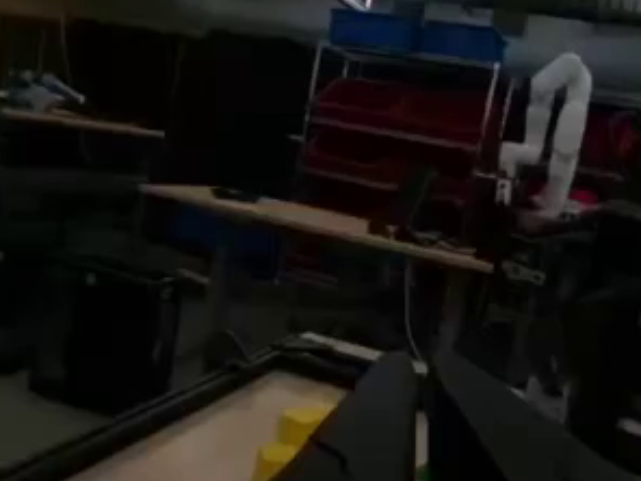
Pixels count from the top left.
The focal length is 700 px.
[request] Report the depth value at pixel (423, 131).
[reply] 3.82 meters
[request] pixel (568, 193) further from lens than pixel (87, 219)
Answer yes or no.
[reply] no
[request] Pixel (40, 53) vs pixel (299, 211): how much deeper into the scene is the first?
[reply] 1.24 meters
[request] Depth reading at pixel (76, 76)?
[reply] 4.43 meters
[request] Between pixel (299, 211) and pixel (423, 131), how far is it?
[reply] 0.90 meters
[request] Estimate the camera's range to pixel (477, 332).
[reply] 3.23 meters
